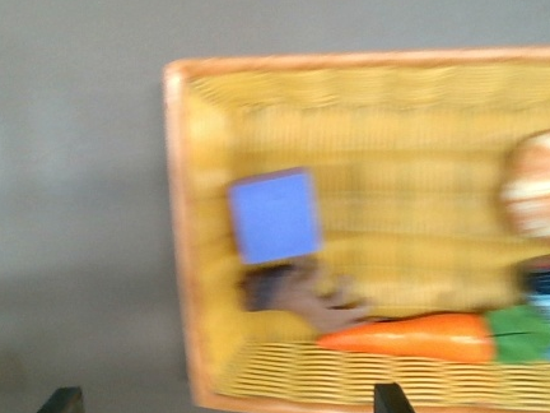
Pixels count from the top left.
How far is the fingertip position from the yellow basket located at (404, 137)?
31 centimetres
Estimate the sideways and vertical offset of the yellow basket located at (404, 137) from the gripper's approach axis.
right: 13 centimetres / up: 9 centimetres
